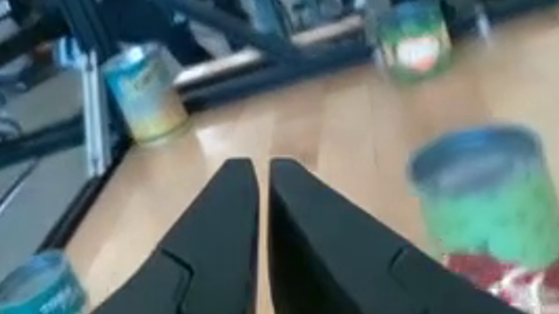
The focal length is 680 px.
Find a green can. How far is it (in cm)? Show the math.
Position in the image: (409, 26)
Endpoints: (405, 3), (420, 81)
Apparent span = sqrt((420 - 405)^2 + (81 - 3)^2) = 79 px
Real span: about 7.8 cm
Distance from the camera = focal length * real span / apparent span = 680 * 7.8 / 79 = 67.1 cm
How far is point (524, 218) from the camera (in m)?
0.30
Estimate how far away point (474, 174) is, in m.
0.32
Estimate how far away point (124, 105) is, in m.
0.75
